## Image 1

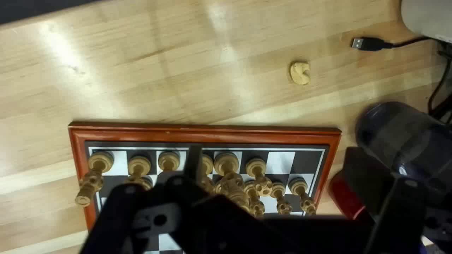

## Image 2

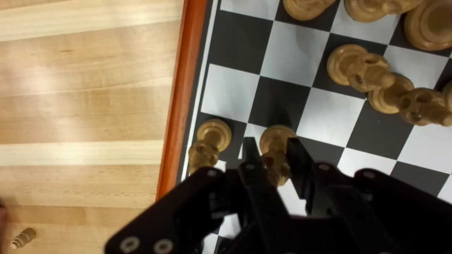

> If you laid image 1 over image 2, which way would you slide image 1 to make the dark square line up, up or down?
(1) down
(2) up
2
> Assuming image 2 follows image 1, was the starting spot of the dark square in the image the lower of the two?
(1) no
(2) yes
2
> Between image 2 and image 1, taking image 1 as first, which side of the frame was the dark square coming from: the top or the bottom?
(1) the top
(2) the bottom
2
